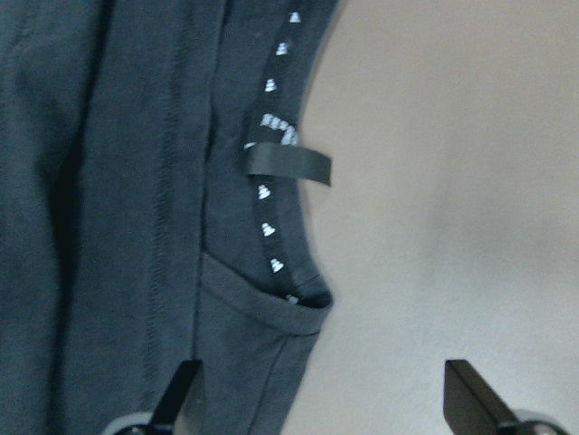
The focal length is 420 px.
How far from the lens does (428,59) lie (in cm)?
25.9

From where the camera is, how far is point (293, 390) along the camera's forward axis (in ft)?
0.716

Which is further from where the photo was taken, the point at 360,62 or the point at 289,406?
the point at 360,62

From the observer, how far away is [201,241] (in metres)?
0.224

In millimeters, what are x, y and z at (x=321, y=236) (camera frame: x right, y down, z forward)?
(17, 11, 232)

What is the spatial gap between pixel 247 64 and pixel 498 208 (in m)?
0.173

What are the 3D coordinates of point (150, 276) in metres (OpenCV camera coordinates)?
(-0.071, 0.031, 0.213)

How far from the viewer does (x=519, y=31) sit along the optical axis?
0.268 meters

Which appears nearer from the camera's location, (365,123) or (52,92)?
(52,92)

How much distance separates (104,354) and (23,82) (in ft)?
0.454

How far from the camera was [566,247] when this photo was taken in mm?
262

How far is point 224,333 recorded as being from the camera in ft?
0.714

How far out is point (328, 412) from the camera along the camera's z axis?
21.7 centimetres

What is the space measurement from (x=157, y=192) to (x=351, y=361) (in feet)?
0.447

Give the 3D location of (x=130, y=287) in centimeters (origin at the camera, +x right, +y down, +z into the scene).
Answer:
(-8.1, 3.6, 21.2)

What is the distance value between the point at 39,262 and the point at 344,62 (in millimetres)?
195

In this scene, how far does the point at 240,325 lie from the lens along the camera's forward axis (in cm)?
22.0

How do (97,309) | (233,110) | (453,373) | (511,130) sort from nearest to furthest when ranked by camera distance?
(453,373) < (97,309) < (233,110) < (511,130)

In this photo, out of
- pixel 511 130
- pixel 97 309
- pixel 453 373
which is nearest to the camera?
pixel 453 373

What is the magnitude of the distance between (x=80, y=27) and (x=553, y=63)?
283mm

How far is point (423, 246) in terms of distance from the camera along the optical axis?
24.4 centimetres

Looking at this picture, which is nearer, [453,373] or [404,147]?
[453,373]

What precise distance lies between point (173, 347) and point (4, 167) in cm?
11.8
